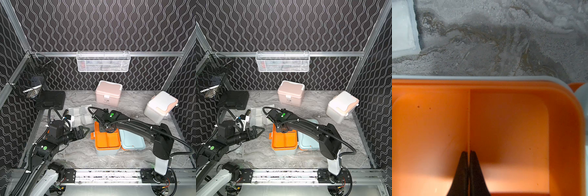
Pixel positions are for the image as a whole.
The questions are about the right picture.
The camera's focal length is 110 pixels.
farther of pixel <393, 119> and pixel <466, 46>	pixel <466, 46>
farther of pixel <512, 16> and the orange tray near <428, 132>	pixel <512, 16>
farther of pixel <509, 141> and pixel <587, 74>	pixel <587, 74>
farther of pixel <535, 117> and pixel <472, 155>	pixel <535, 117>
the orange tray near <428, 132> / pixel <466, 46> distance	15.1 centimeters
